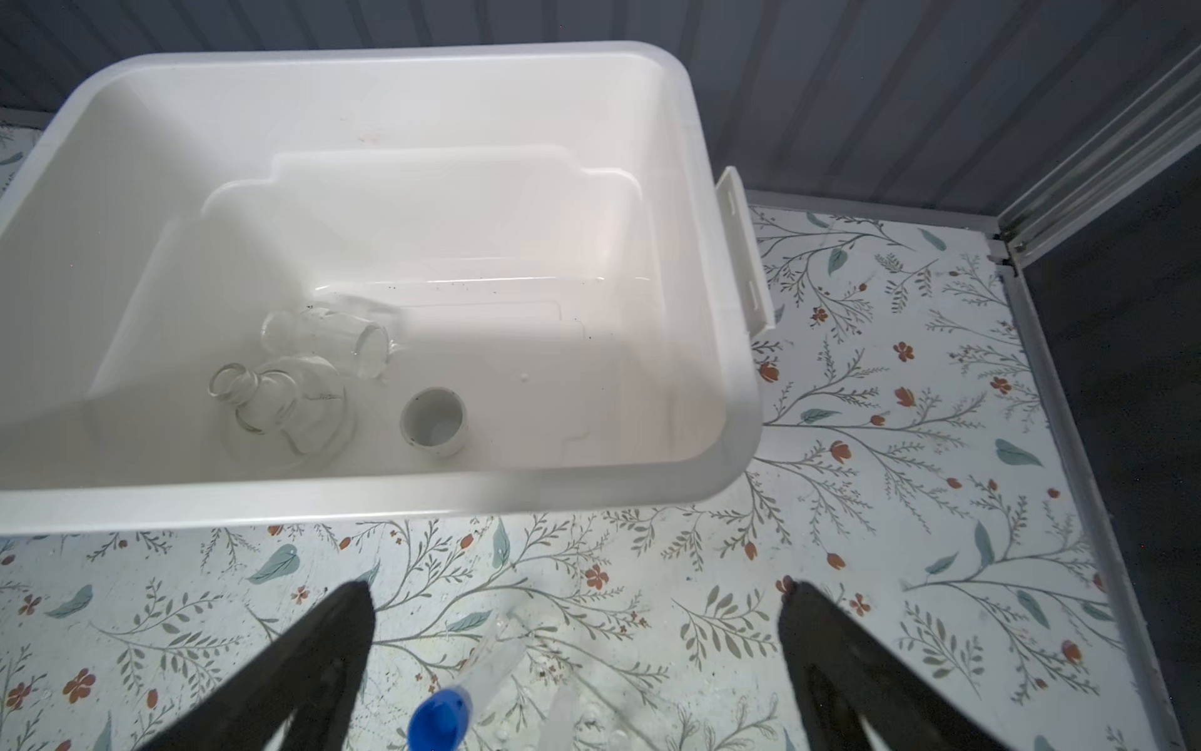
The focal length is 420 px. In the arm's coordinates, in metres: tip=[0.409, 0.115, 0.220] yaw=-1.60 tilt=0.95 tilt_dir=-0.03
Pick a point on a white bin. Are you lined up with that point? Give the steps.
White bin: at (473, 194)
Going straight down, the gripper lands at: (572, 604)
Offset right in the image ≈ -0.072 m
Offset up in the image ≈ 0.247 m
Image right, in the arm's axes = (cos(yaw), sin(yaw)) = (cos(-1.60), sin(-1.60)) = (-0.029, -1.000)
Image up, in the arm's axes = (-sin(yaw), cos(yaw)) = (1.000, -0.029)
Move = offset right × image right + offset up × image up = -0.072 × (-0.029, -1.000) + 0.247 × (1.000, -0.029) = (0.249, 0.065) m
Goal = tip + move = (0.409, 0.115) + (0.249, 0.065) = (0.658, 0.180) m
Distance to move = √(0.249² + 0.065²) = 0.257 m
Lined up (within 0.02 m)? 0.257 ≥ 0.02, so no
